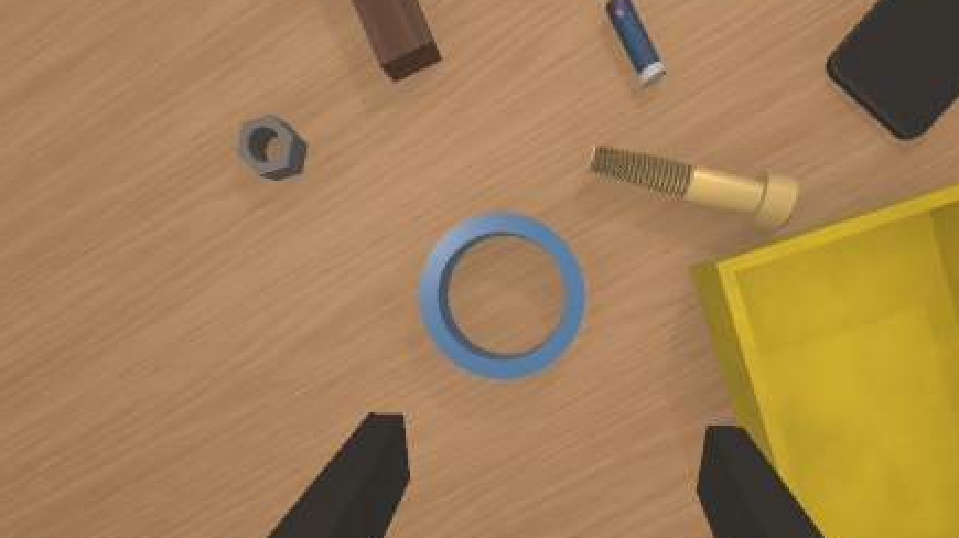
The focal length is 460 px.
Q1. Left or right of the gripper: the battery?
A1. Right

Q2. Compute the x-y correction (tool frame, no approach) needed to point the gripper at the nut. Answer in cm.
A2. Left: 18.7 centimetres, up: 7.4 centimetres

Q3. Sideways move to line up with the bolt, please. Answer in cm.
A3. Right: 8.1 centimetres

Q4. What's the forward offset of the roll of tape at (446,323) from the fingertips along the tool axis (cm)?
A4. 16.5 centimetres

Q5. the spot at (920,528) relative to the jaws, all three axes please
Answer in cm.
A5. Right: 23.3 centimetres, down: 15.6 centimetres, forward: 14.3 centimetres

Q6. Robot self-check: advance 10 centimetres in gripper direction; still short of the nut? (yes/no)
A6. Yes

Q7. For the fingertips, which is closer: the spot at (688,371) or the spot at (774,115)?
A7. The spot at (688,371)

